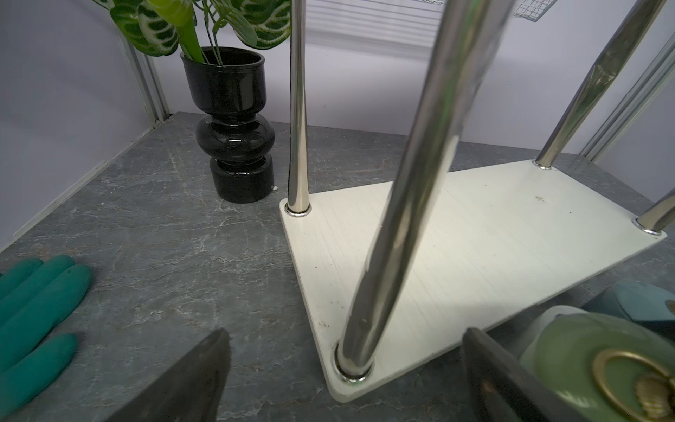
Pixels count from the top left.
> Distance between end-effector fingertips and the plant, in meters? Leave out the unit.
0.247
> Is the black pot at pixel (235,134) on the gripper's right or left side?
left
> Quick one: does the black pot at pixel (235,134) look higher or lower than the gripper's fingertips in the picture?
higher
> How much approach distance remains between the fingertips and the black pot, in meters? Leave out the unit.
0.254
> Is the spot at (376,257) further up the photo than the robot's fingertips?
yes
